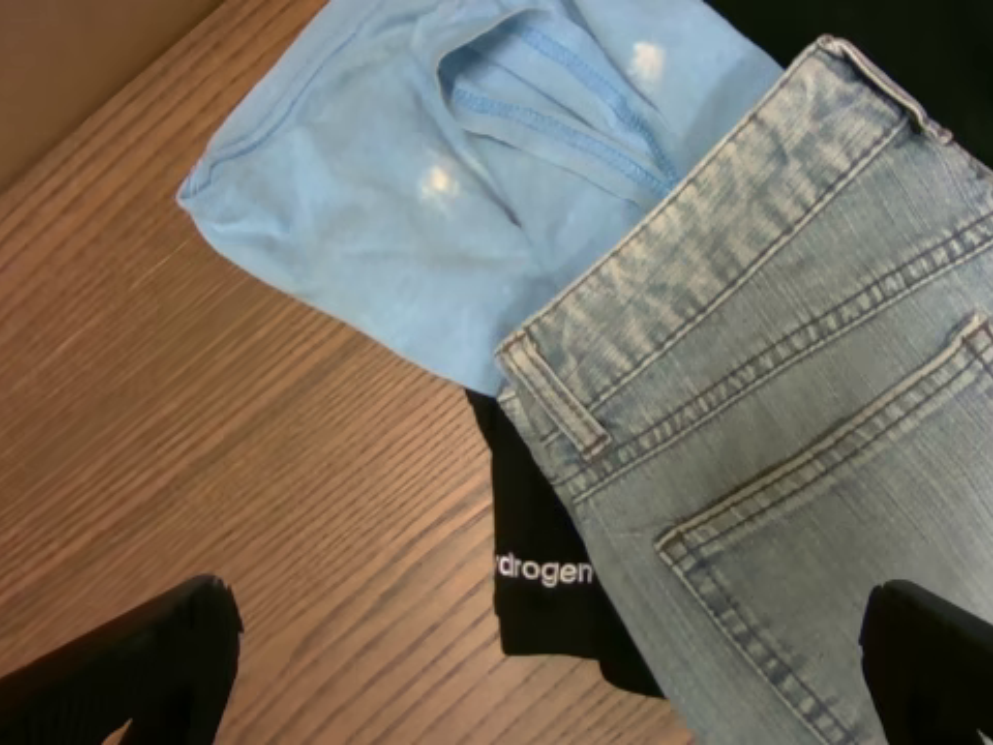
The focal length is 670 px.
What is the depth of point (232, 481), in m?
0.293
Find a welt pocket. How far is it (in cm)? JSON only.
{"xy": [948, 495], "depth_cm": 21.9}
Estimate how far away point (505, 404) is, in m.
0.260
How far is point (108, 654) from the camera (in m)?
0.069
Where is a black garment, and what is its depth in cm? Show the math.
Pixel: (557, 613)
Endpoints: (494, 580), (579, 536)
Size in the image = √((579 - 494)² + (580 - 536)²) = 96 px
Physical size ≈ 3.9 cm
Depth = focal length · physical size / size in the image = 670 · 3.9 / 96 = 27.2 cm
